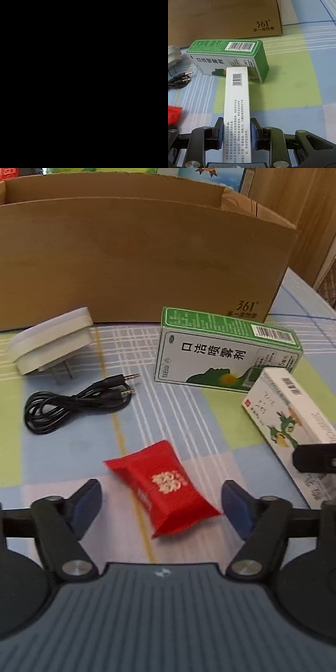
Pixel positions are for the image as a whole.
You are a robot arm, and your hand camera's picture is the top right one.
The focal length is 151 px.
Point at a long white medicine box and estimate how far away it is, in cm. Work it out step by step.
Position in the image: (237, 107)
Opposite edges: (223, 114), (249, 114)
Size in pixels = 249 - 223 = 26 px
Actual size ~ 2.4 cm
Depth = focal length * actual size / size in pixels = 151 * 2.4 / 26 = 13.9 cm
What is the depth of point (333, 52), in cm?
20.0
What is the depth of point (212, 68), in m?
0.229
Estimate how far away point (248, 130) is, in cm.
12.7
